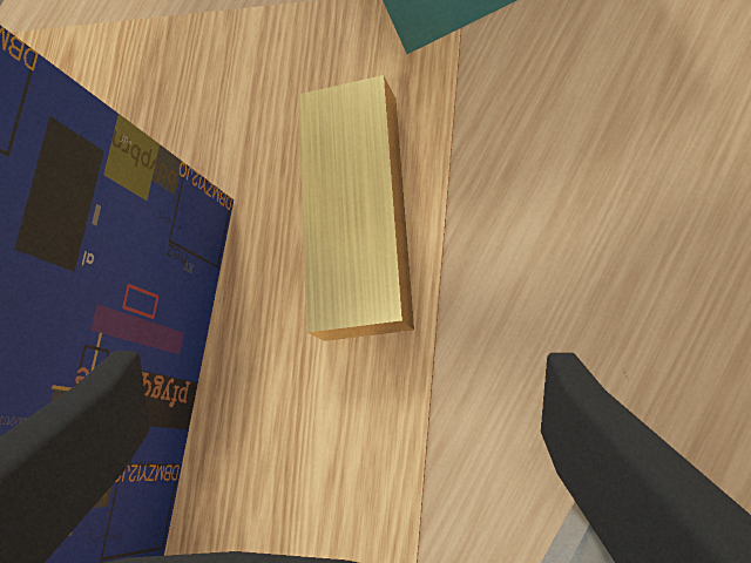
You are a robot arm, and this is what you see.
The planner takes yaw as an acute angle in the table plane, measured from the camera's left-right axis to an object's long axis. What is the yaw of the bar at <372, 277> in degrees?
86°.
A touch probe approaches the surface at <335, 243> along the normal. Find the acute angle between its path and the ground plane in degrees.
90°.
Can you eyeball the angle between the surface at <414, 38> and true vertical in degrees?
0°.
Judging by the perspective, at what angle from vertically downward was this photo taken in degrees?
22°.
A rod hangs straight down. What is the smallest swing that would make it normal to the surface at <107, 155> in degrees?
90°.
